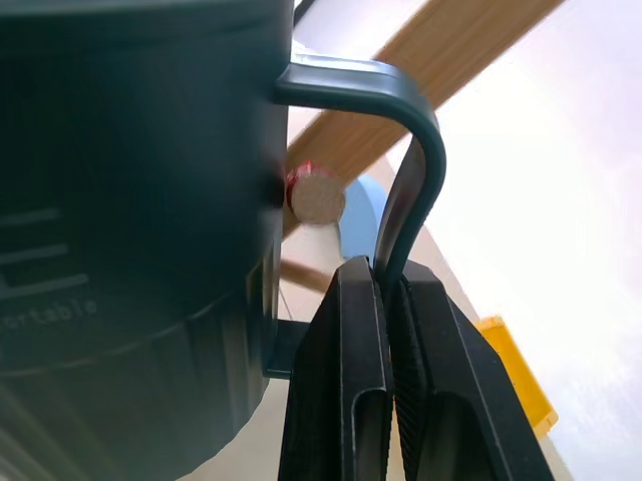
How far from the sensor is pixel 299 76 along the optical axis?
0.061 metres

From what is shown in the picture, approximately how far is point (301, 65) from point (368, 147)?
0.046m

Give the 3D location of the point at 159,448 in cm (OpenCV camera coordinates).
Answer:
(-3.7, 4.9, 9.2)

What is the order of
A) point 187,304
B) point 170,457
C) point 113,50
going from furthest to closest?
point 170,457 > point 187,304 > point 113,50

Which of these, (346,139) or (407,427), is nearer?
(407,427)

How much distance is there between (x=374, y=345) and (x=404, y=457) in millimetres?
22

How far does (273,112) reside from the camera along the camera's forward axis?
0.219 ft

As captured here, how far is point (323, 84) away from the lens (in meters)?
0.060

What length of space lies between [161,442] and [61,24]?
0.085 meters

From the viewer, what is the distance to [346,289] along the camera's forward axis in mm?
74

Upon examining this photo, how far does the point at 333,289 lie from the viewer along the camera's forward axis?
7.5cm

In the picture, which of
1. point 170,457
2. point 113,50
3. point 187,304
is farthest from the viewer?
point 170,457

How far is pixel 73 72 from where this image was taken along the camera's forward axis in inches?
1.91

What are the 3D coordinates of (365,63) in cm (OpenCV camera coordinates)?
(0.8, -3.0, 6.6)

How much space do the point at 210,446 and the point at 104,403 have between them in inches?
1.71

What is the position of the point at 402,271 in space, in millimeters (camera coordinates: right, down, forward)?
(17, 6, 78)

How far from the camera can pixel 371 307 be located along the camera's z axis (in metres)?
0.070

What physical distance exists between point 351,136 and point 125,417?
8.3cm

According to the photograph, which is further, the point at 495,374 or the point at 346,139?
the point at 346,139

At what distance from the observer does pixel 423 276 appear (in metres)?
0.078

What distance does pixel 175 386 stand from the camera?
80 millimetres

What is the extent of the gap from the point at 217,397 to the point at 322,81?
0.072 meters

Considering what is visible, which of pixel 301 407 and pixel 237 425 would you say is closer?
pixel 301 407
